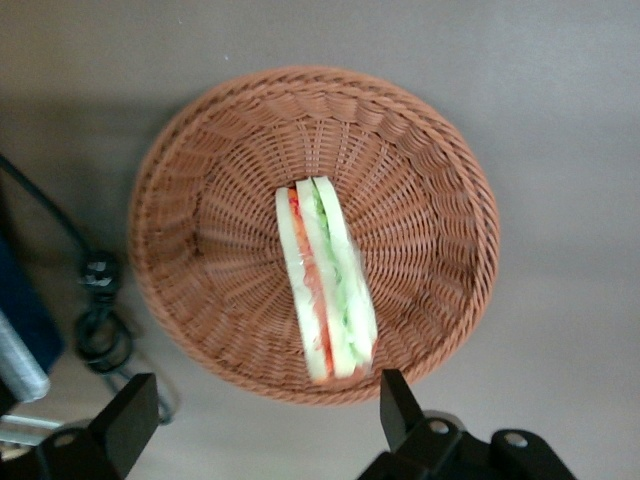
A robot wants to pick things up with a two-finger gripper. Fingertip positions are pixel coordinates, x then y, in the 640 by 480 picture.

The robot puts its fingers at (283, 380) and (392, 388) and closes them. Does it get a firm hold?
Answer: No

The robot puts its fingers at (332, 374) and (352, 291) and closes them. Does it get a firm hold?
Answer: No

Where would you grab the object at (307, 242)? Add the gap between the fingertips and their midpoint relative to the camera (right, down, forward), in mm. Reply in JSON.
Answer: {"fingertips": [[281, 330], [397, 336]], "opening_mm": 82, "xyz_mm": [11, 62, 273]}

